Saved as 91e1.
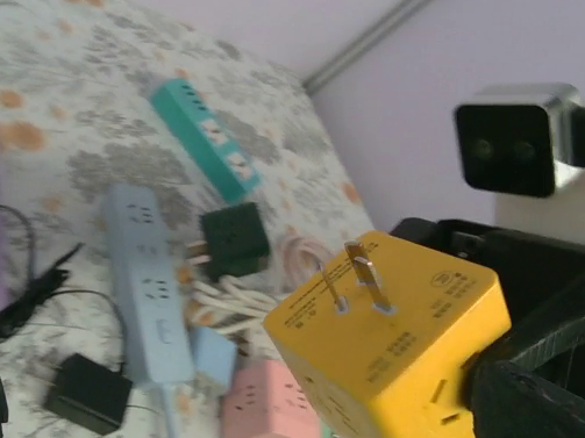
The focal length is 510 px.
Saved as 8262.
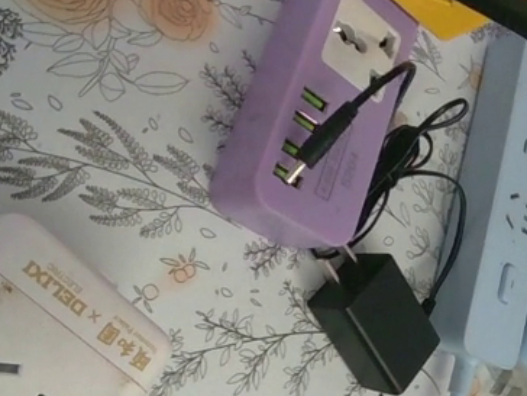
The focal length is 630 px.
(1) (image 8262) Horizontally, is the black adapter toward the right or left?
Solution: right
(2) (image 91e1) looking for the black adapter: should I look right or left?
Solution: left
